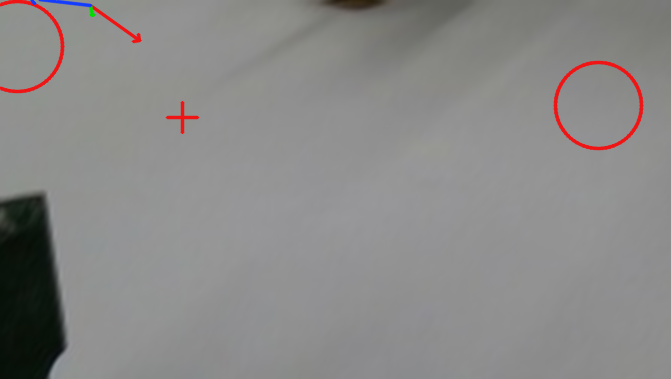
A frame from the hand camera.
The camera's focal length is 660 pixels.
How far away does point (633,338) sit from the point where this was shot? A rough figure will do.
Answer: Somewhere near 182 millimeters.
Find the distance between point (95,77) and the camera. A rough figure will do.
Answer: About 283 millimeters.
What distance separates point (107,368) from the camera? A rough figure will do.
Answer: 177 millimeters from the camera.
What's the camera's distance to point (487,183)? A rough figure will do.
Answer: I'd estimate 229 millimeters.
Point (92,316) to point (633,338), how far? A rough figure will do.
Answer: ~154 millimeters
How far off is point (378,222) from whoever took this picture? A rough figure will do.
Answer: Roughly 216 millimeters.
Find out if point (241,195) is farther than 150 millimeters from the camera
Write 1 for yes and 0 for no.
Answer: 1
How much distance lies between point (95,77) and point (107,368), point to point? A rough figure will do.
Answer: roughly 149 millimeters
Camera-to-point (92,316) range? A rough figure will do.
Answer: I'd say 190 millimeters.
